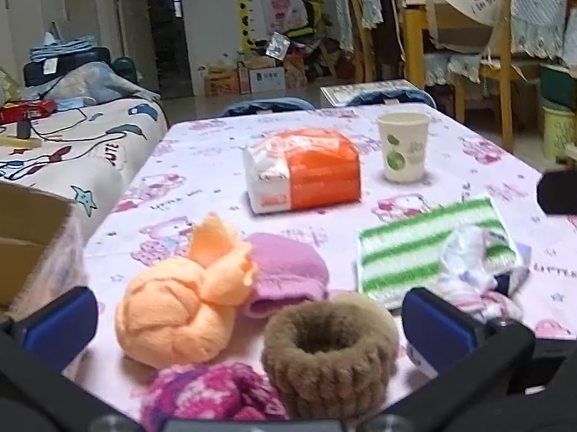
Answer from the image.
Looking at this photo, what's the depth of the orange tissue pack near column 294, row 170? (in centimeters) Reply in plain English.
The depth is 48.2 centimeters.
open gripper how much for the orange tissue pack near column 294, row 170? (in centimeters) Reply in plain English.
Somewhere near 8.6 centimeters.
The knit hat near column 329, row 357 is how far from the orange tissue pack near column 294, row 170? (in centimeters) Reply in plain English.
It comes to 28.3 centimeters.
Which has the lower depth value, the paper cup near column 403, row 130 or the pink cartoon cloth near column 231, row 390? Reply in plain English.
The nearer one is the pink cartoon cloth.
Find the depth of the knit hat near column 329, row 357. (in centimeters) Reply in plain English.
Roughly 21.7 centimeters from the viewpoint.
What length does the orange tissue pack near column 294, row 170 have? (in centimeters) Reply in plain English.
around 12.1 centimeters
